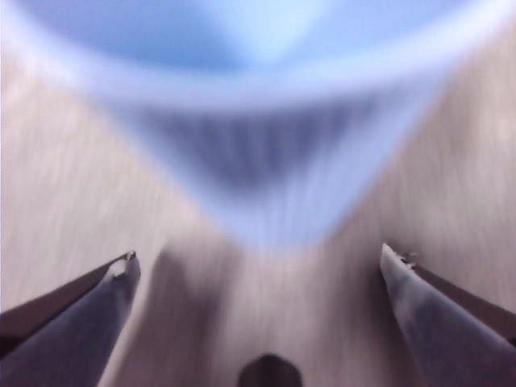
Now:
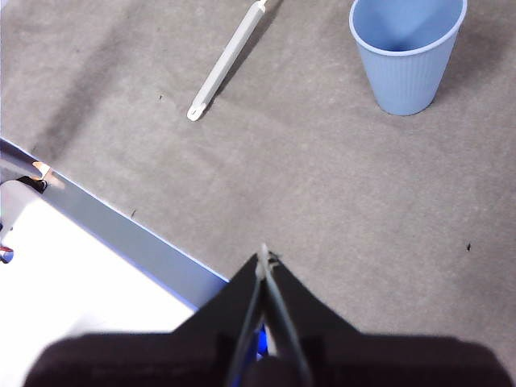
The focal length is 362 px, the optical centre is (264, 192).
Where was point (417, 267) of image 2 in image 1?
out of view
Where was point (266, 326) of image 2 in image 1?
on the gripper
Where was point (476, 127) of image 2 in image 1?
[465, 280]
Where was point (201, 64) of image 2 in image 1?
out of view
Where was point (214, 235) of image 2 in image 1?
out of view
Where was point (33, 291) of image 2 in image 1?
out of view
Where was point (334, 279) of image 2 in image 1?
out of view
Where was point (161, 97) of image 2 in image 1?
out of view
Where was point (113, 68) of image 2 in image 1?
out of view
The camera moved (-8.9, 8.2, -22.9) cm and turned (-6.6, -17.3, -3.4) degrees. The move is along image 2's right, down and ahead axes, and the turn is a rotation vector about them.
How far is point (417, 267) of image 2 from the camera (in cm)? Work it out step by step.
Same point in image 1: out of view, so can't triangulate
Depth ≈ 31.4 cm
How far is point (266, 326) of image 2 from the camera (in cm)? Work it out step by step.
Same point in image 1: it moves with the camera, so can't triangulate
Depth ≈ 11.4 cm
